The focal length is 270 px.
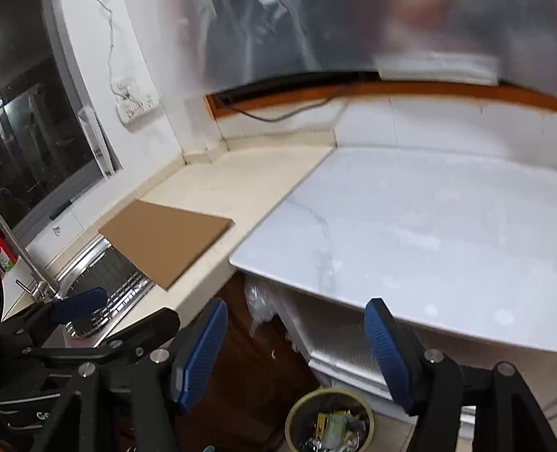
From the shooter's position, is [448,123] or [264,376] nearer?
[448,123]

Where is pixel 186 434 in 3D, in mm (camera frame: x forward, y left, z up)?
(384, 191, -407)

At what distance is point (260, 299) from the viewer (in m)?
0.44

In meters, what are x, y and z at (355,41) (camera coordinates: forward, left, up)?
(0.390, -0.135, 0.340)

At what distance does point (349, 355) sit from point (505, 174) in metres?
0.45

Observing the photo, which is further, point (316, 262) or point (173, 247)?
point (173, 247)

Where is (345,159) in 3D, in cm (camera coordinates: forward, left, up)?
(53.5, -14.0, 14.0)

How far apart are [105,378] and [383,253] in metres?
0.30

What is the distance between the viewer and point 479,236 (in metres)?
0.26

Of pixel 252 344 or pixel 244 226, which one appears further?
pixel 252 344

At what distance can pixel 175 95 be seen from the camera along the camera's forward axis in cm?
67.7

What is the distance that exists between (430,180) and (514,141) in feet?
0.70

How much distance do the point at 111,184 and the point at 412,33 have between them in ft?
2.84

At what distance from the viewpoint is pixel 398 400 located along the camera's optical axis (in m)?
0.06

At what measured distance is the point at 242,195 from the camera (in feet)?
1.77

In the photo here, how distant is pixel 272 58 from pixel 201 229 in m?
0.38

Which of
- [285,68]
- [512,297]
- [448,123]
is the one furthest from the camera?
[285,68]

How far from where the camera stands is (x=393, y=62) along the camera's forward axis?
0.37 meters

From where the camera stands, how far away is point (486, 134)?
372 millimetres

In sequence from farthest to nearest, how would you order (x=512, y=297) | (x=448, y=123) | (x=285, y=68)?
(x=285, y=68) → (x=448, y=123) → (x=512, y=297)

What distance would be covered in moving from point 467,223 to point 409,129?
0.892 ft

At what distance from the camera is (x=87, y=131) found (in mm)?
662

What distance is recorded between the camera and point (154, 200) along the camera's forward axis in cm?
70.0
